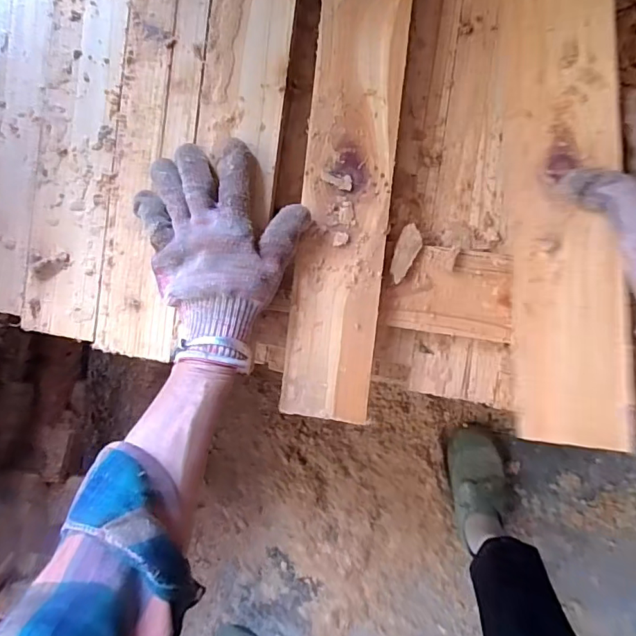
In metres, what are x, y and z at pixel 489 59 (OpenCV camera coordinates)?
(0.145, -0.222, 0.400)

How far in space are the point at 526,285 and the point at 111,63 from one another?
39.3 centimetres

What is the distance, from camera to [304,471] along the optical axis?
3.132ft

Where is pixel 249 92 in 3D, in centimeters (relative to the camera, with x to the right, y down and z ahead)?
(-5.8, -19.1, 37.9)

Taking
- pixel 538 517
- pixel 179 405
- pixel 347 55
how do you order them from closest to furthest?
pixel 179 405 < pixel 347 55 < pixel 538 517

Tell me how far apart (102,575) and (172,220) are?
0.240 m

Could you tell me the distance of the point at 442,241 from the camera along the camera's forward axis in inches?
16.61

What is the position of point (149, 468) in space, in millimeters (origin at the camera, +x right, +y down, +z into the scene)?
(-102, 87, 291)

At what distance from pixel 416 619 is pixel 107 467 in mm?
927

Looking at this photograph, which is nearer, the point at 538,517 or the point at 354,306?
the point at 354,306

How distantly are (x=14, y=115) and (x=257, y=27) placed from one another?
0.765 feet

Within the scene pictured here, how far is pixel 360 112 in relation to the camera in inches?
14.89

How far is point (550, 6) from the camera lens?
1.153 feet

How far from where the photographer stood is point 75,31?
379mm

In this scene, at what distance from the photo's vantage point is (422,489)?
0.933 metres

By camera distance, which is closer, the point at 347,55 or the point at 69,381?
the point at 347,55

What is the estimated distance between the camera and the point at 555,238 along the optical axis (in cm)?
37.3

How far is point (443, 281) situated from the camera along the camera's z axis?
41.3 cm

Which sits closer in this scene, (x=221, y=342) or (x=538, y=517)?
(x=221, y=342)

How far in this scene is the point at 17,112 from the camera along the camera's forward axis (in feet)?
1.283

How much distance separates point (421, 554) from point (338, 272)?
2.541 ft

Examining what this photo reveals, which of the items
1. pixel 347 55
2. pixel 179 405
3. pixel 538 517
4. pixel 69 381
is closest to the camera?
pixel 179 405

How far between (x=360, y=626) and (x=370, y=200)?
0.939 meters
